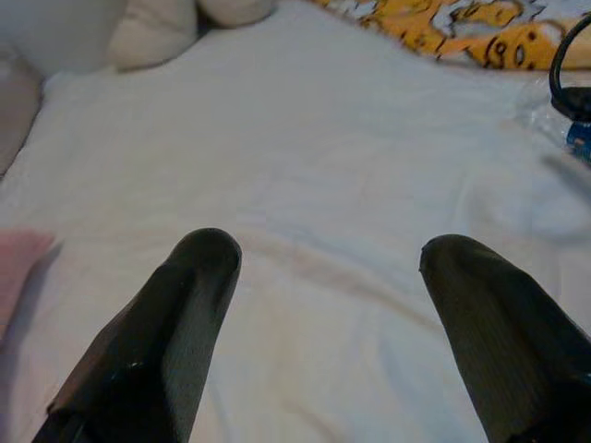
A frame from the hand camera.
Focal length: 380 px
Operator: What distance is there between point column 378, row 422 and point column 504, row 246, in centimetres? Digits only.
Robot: 20
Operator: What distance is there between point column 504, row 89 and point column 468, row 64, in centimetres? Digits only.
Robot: 9
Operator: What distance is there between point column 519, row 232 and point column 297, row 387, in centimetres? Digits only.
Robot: 26
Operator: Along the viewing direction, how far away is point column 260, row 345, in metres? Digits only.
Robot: 0.34
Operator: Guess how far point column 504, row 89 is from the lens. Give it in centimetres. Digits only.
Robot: 54
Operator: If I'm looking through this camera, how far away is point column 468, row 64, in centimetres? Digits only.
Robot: 60
